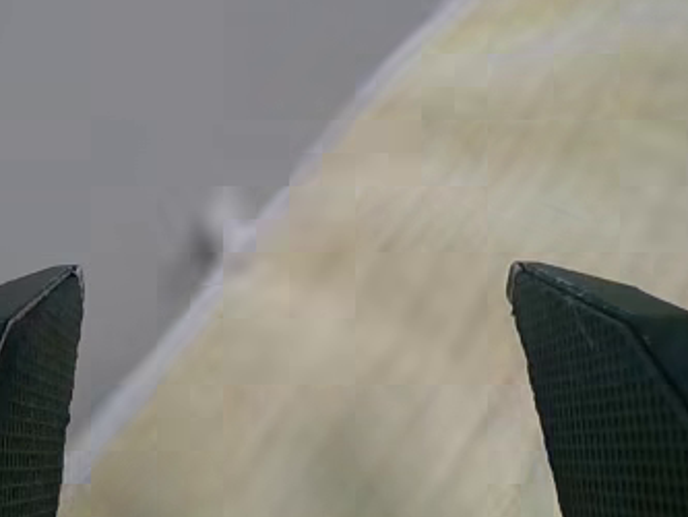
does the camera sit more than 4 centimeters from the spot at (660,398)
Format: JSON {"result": true}
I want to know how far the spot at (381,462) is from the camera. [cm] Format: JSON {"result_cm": 16.3}
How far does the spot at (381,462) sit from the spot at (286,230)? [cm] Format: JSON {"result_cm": 7.0}
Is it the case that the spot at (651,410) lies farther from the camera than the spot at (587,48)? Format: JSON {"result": false}
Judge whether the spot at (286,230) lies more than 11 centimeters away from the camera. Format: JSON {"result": true}
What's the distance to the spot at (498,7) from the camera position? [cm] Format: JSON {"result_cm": 25.3}
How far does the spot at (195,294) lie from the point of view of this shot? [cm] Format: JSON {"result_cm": 20.3}
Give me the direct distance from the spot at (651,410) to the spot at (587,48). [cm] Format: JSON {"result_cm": 17.5}
